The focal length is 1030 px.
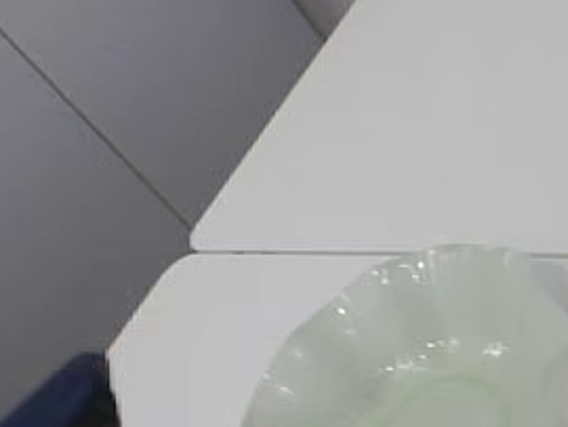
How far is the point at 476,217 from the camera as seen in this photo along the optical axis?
767 millimetres

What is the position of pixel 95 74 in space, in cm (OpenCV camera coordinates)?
(-26.9, -20.0, 150.4)

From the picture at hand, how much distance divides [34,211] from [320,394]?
2.767 feet

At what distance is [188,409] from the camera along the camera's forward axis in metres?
0.83

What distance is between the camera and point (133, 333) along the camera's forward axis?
0.98 m

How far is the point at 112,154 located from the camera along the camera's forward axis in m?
1.52

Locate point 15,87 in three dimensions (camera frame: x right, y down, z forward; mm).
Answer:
(-361, -172, 1429)

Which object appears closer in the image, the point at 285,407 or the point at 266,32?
the point at 285,407

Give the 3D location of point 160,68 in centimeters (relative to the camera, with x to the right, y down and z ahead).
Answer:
(-18.6, -22.0, 157.4)

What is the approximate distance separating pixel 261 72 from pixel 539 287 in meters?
1.13

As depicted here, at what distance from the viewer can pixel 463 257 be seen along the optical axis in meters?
0.68

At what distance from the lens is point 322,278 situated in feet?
2.77

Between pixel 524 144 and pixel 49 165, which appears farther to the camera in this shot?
pixel 49 165

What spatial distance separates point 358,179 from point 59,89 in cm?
68.9

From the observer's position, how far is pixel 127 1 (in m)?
1.53

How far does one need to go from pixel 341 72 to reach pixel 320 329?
42.2cm

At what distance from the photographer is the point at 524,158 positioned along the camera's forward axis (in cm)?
77.4

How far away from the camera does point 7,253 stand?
4.687 ft

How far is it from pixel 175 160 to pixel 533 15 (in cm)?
79.7

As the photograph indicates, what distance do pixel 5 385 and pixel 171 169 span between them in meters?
0.39

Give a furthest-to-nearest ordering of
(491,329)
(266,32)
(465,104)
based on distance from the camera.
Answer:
(266,32)
(465,104)
(491,329)

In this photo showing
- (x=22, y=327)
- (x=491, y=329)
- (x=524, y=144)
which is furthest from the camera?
(x=22, y=327)
